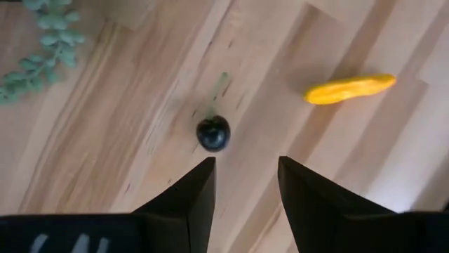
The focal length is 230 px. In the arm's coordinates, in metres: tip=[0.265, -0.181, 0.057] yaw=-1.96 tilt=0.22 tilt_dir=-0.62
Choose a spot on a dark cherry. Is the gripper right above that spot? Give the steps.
Dark cherry: pixel (212, 127)
Going straight down, the gripper lands at: (238, 138)
Error right in the image ~ -0.019 m
Error up in the image ~ 0.012 m
Image right, in the arm's axes = (cos(yaw), sin(yaw)) = (cos(-1.96), sin(-1.96)) = (-0.379, -0.925)
Image up, in the arm's axes = (-sin(yaw), cos(yaw)) = (0.925, -0.379)
Move = error right * image right + error up * image up = -0.019 * (-0.379, -0.925) + 0.012 * (0.925, -0.379) = (0.018, 0.013) m
New position = tip + move = (0.265, -0.181) + (0.018, 0.013) = (0.283, -0.168) m
Distance to move = sqrt(0.018**2 + 0.013**2) = 0.022 m
Lined up (within 0.02 m)? 0.022 >= 0.02, so no
